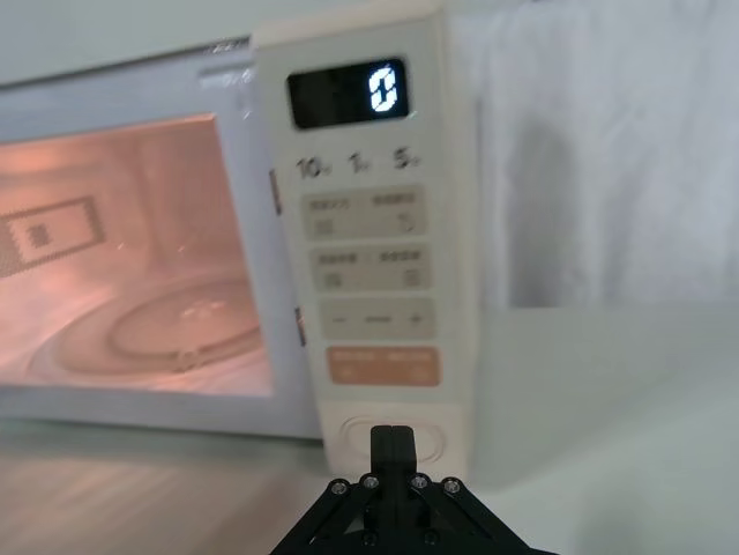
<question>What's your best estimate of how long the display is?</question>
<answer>5.0 cm.</answer>
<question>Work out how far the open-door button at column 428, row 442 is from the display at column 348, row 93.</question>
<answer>17.8 cm.</answer>
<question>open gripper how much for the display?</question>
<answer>2.3 cm.</answer>
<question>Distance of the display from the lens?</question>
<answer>18.9 cm.</answer>
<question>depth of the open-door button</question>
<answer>24.2 cm.</answer>
